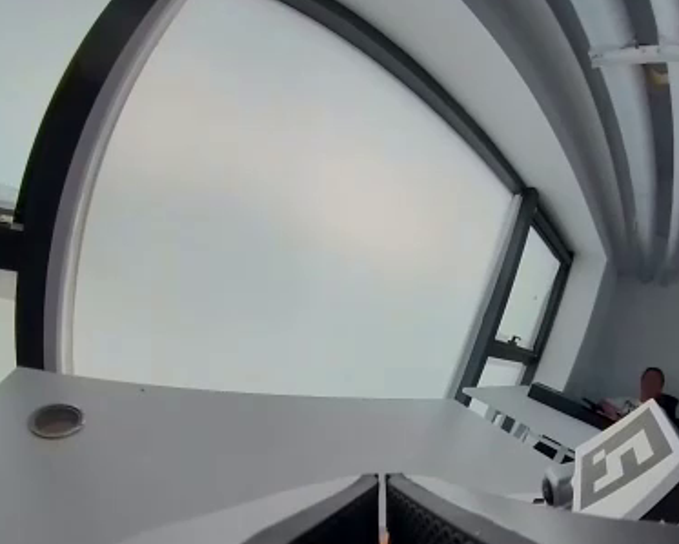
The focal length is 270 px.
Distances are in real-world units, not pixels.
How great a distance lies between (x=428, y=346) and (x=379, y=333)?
0.983ft

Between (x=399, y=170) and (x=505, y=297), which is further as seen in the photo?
(x=505, y=297)

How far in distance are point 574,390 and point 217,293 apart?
8.193 ft

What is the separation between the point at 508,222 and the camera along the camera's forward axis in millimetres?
1287

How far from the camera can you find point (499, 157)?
1.106 meters

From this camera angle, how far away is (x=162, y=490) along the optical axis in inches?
7.23

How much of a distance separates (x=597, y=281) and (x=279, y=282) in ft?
6.674

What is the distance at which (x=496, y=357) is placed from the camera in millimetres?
1354

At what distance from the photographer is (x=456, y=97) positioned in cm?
91.9

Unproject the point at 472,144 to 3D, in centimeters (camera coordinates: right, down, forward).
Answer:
(53.5, -56.3, 107.3)

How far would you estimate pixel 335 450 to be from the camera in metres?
0.325

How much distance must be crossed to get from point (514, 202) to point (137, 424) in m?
1.639

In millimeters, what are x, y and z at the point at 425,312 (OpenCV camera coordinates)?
(353, 159, 1092)

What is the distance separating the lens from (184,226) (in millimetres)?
668

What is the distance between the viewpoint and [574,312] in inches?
59.06

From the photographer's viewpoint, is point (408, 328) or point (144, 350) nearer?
point (144, 350)

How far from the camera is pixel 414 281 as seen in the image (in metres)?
1.039

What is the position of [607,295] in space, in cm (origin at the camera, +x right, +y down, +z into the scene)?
(216.5, 7.3, 163.9)

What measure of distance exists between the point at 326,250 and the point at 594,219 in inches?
57.52

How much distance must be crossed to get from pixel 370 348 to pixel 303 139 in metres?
0.721

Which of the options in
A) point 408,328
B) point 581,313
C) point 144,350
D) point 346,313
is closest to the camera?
point 144,350

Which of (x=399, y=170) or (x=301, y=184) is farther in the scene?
(x=399, y=170)

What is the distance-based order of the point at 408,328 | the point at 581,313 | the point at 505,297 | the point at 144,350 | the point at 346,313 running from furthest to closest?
the point at 581,313 → the point at 505,297 → the point at 408,328 → the point at 346,313 → the point at 144,350
